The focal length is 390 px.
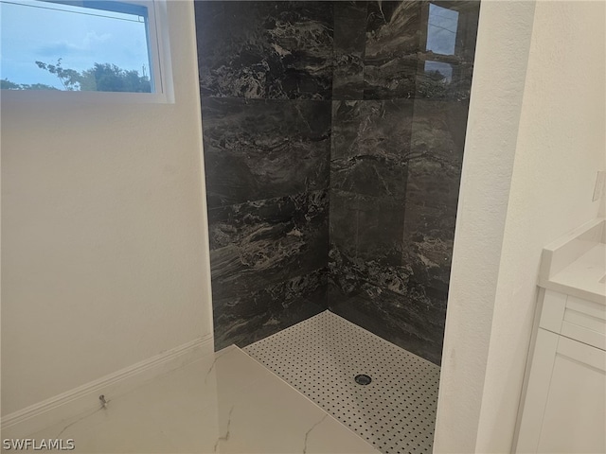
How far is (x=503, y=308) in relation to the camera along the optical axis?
101cm

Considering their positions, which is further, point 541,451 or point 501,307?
point 541,451

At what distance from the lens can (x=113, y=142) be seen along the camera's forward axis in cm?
172

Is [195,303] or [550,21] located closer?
[550,21]

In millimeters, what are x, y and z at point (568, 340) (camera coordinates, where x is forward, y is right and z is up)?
(1180, 808, -344)

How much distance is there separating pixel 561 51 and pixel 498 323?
2.28 ft

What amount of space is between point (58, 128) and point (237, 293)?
1.26 meters

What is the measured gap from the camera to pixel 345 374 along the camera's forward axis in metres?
2.17

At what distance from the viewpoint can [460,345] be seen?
104cm

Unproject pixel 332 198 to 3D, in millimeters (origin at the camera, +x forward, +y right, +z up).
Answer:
(2674, 206, 199)

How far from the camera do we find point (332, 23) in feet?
7.80

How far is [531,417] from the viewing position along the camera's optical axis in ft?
4.25

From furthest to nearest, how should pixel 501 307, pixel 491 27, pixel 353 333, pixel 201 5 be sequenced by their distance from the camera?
pixel 353 333
pixel 201 5
pixel 501 307
pixel 491 27

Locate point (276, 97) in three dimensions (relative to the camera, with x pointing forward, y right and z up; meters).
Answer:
(2.23, -0.15, 0.74)

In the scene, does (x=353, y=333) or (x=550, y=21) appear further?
(x=353, y=333)

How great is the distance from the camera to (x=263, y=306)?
2490 millimetres

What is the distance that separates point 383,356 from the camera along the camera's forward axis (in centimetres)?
236

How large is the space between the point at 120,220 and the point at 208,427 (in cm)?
104

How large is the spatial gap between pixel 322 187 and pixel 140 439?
173 centimetres

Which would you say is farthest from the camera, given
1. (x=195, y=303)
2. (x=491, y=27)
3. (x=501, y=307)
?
(x=195, y=303)

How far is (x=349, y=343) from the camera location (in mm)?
2486

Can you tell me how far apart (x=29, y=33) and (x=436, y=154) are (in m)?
1.87

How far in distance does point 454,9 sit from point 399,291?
1526 millimetres
